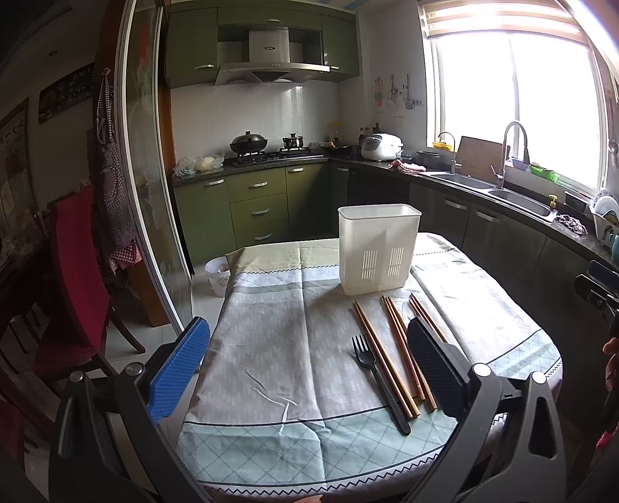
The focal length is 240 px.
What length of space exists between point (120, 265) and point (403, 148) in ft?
7.259

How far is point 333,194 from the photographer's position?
6.575 feet

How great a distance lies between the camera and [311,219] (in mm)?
2106

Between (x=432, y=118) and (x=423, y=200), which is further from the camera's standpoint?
(x=432, y=118)

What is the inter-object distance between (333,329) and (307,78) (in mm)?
2322

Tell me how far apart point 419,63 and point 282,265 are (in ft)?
6.418

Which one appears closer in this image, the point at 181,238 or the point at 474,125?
the point at 474,125

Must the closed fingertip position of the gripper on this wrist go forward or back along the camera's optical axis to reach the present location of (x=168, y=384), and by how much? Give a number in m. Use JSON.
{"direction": "back", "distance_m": 0.063}

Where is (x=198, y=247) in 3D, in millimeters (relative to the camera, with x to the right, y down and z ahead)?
(-873, -48, 1773)

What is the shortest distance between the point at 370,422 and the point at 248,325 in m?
0.254

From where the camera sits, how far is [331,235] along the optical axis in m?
2.274

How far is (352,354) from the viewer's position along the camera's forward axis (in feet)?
1.081

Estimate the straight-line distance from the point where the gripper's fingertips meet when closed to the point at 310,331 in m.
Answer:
0.261

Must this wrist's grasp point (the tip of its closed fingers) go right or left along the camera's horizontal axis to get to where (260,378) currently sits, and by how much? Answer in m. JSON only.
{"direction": "left", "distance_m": 0.065}

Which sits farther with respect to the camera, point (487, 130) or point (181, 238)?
point (181, 238)

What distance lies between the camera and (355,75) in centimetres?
181.2

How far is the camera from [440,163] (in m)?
1.448

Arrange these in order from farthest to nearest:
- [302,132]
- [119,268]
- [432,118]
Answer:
[302,132]
[432,118]
[119,268]

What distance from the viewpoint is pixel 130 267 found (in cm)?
109.0

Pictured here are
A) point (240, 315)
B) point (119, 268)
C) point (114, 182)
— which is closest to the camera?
point (240, 315)

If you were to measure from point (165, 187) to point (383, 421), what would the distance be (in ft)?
5.272

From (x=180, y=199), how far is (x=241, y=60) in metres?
1.418

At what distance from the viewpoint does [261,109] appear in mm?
1972

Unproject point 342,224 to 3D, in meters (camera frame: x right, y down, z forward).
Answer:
(0.058, -0.049, 0.399)

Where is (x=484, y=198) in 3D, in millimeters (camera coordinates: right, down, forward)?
(776, -242, 814)

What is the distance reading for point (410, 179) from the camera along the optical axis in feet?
3.935

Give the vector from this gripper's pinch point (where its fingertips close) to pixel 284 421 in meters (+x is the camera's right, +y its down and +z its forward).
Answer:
(-0.027, 0.168, 0.106)
